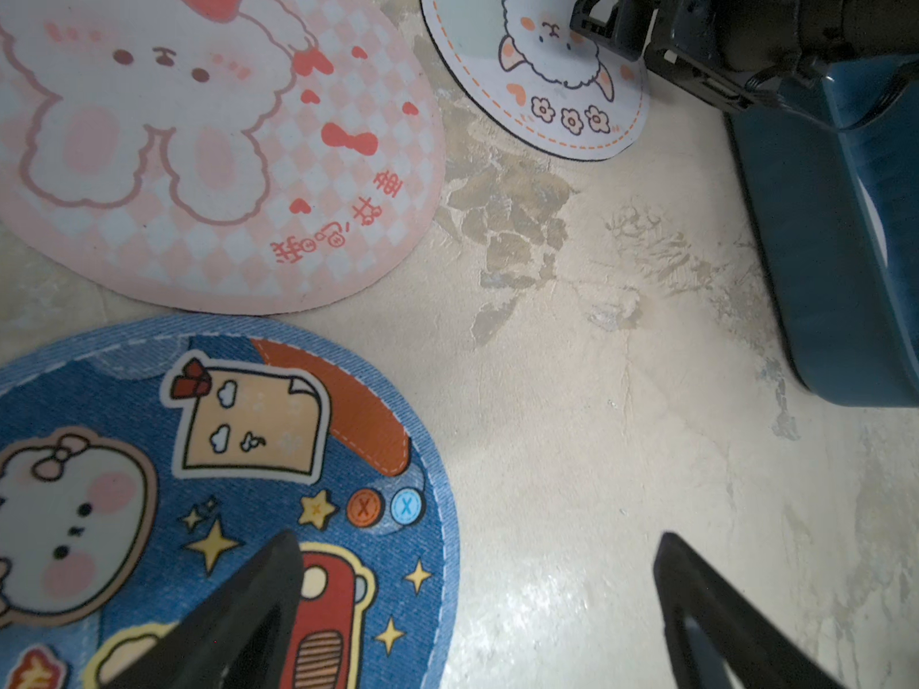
| delta to the blue cartoon coaster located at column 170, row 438 (gripper frame) | Left 106 mm, up 1 mm, forward 38 mm. |
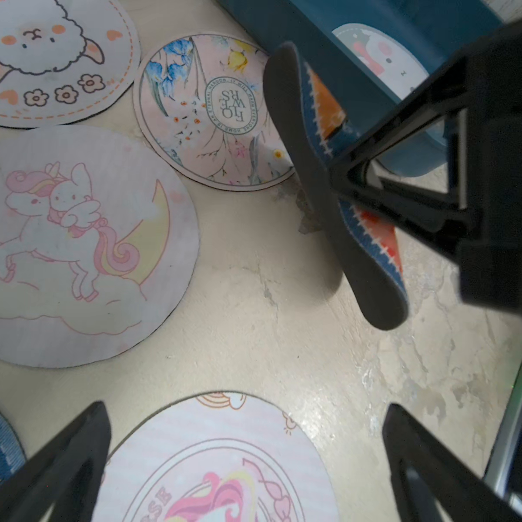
| delta to the pink unicorn coaster located at column 219, row 459 (gripper frame) | Left 23 mm, down 119 mm, forward 56 mm. |
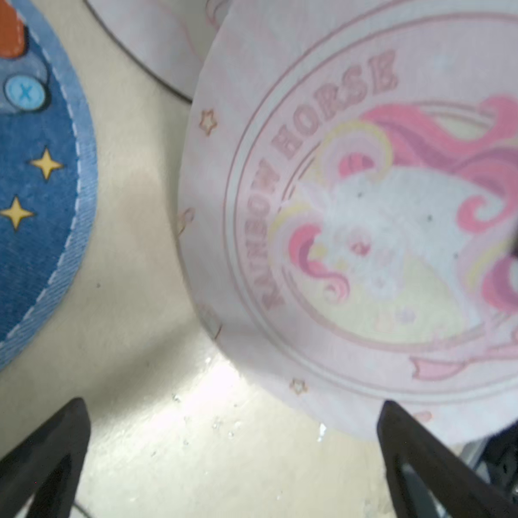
| delta to the pink unicorn coaster located at column 388, row 124 (gripper frame) | Right 47 mm, up 80 mm, forward 38 mm. |
